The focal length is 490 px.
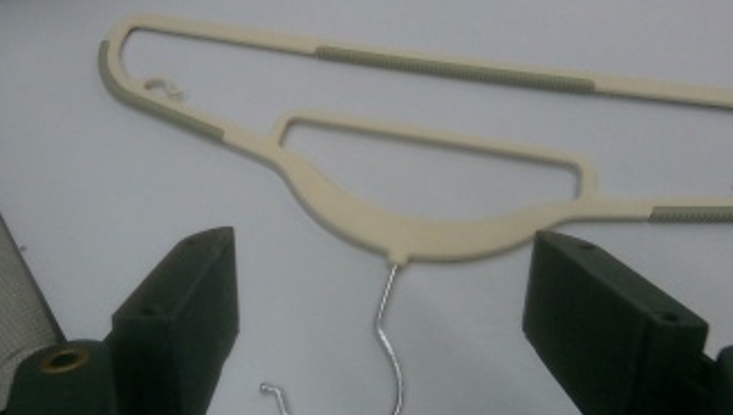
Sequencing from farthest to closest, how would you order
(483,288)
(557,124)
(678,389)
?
1. (557,124)
2. (483,288)
3. (678,389)

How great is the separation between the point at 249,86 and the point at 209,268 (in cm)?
20.7

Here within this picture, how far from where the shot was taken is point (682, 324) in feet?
0.231

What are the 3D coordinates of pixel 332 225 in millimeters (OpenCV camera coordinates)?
(-15, 8, 220)

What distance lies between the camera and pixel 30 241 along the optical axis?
22.2cm

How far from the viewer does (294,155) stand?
24.2 cm

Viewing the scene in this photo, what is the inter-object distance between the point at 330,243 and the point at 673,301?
0.153 meters

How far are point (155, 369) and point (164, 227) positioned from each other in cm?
16.9

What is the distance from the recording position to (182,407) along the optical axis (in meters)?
0.069

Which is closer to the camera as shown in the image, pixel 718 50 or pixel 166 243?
pixel 166 243

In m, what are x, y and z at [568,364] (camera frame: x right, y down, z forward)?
(0.037, 0.029, 0.090)

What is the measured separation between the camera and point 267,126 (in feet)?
0.836

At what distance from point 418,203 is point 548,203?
0.057 m

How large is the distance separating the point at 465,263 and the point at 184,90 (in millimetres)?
181

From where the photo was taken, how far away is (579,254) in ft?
0.301

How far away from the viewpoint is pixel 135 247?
0.218 meters

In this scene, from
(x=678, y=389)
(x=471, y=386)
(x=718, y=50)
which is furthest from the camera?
(x=718, y=50)

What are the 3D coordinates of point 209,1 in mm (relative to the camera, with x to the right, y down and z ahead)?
(-102, -134, 315)

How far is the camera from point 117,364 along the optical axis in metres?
0.067

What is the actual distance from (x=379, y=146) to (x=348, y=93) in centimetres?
4.2

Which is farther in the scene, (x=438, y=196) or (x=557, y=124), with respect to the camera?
(x=557, y=124)

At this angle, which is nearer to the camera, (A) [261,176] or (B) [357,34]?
(A) [261,176]

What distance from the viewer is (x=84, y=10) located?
1.037ft
